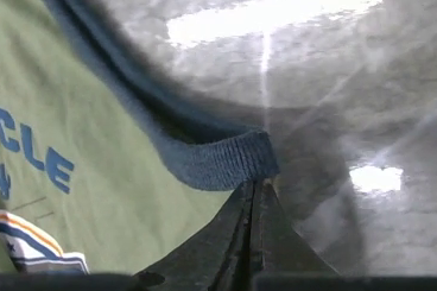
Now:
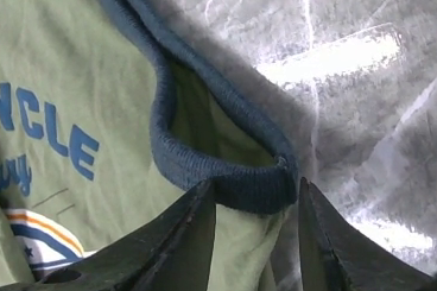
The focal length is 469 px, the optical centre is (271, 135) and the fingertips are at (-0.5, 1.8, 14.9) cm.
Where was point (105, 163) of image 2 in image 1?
[79, 181]
